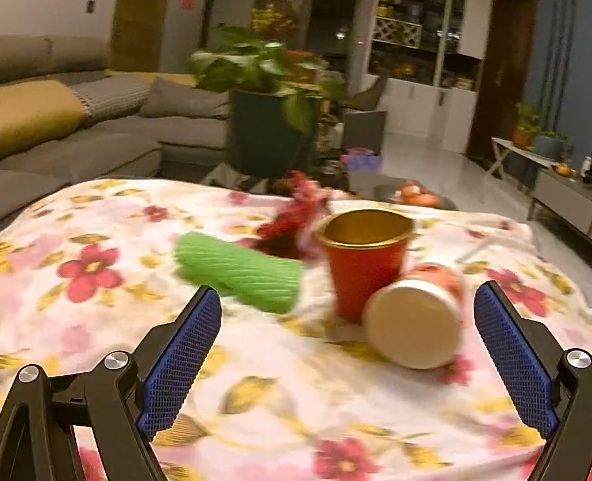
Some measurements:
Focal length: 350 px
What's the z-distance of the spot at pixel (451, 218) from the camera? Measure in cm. roughly 47.9 cm
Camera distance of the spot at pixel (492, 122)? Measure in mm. roughly 3369 mm
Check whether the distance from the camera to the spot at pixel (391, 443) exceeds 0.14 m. yes
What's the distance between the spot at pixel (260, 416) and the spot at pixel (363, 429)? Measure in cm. roughly 6.6 cm
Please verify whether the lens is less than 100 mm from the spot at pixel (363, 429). no
